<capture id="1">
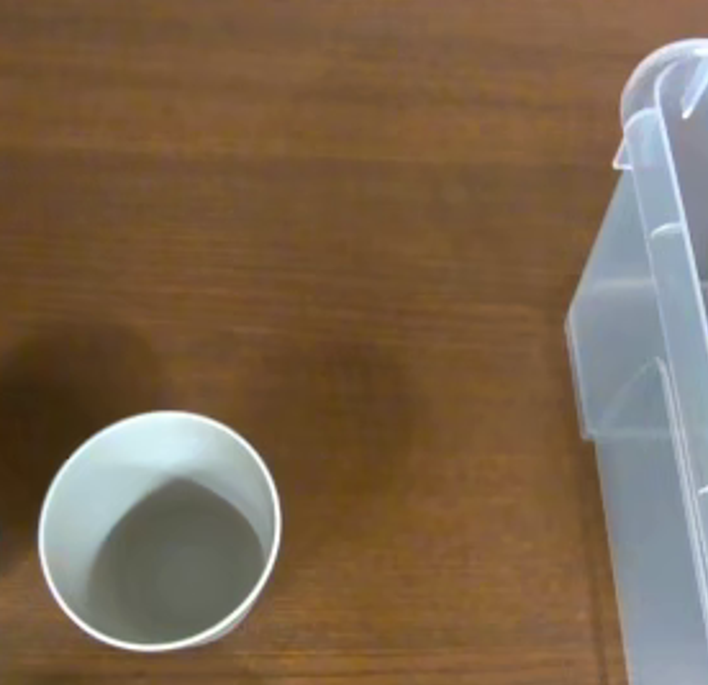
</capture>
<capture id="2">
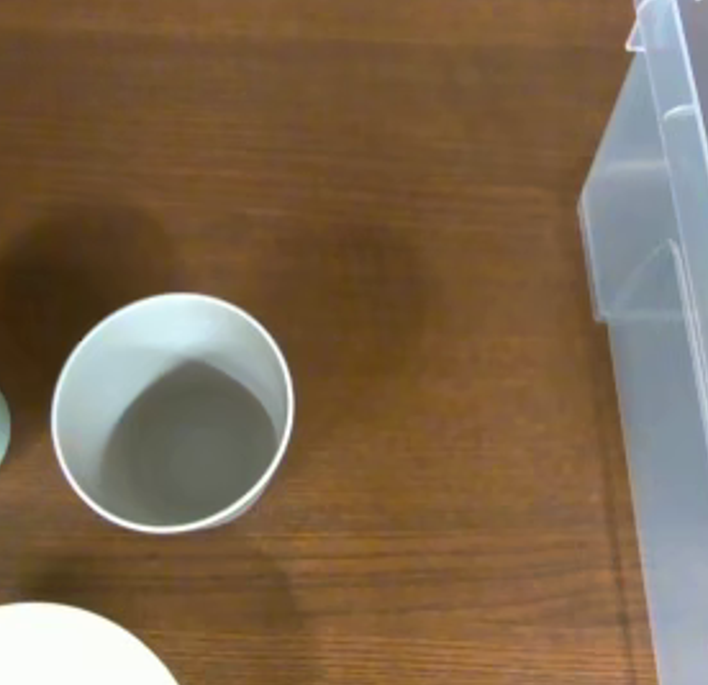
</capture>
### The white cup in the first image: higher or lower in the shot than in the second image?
Lower

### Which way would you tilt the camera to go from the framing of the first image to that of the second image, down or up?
Down

